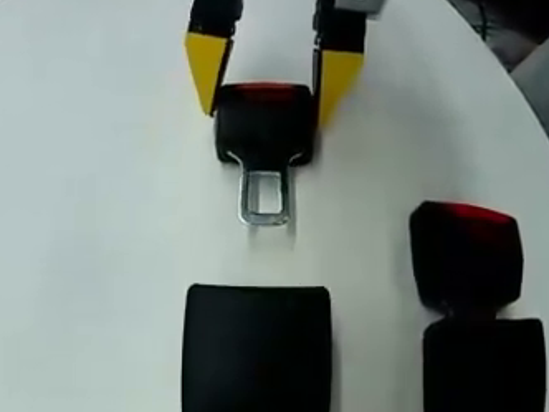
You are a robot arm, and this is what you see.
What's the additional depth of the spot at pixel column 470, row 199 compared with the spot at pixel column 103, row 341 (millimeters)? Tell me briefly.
Roughly 54 mm.
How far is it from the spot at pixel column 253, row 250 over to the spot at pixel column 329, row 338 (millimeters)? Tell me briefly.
Close to 62 mm.
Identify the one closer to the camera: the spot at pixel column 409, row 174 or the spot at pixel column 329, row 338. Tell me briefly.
Going with the spot at pixel column 329, row 338.
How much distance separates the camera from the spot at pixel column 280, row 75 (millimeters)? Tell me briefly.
I'd estimate 235 mm.
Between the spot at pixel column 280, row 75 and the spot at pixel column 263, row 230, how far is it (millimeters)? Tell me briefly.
It's about 125 mm.
